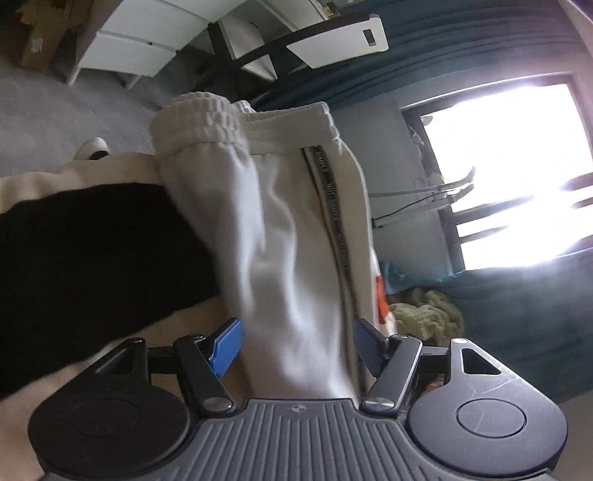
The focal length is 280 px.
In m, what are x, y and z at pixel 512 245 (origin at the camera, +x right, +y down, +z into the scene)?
(1.388, -0.083, 1.439)

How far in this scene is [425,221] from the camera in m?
1.52

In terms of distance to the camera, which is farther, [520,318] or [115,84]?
[520,318]

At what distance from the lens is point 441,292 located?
4.835 feet

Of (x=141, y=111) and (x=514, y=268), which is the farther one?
(x=514, y=268)

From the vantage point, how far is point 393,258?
1.62 m

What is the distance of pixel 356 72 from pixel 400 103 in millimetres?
319

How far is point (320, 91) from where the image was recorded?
1.42 m

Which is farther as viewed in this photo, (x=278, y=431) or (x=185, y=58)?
(x=185, y=58)

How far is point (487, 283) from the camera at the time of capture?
4.464 ft

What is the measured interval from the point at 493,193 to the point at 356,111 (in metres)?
1.02

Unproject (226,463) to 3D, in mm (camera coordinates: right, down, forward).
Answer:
(-14, 39, 41)

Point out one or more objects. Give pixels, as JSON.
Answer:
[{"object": "white pants", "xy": [289, 229]}]

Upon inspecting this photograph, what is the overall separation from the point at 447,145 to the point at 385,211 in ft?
2.05

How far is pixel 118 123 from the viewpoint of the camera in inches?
31.80

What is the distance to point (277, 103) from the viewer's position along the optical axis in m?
1.50

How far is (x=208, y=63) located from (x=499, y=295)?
7.357 ft

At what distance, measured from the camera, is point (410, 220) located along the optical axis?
1.55m
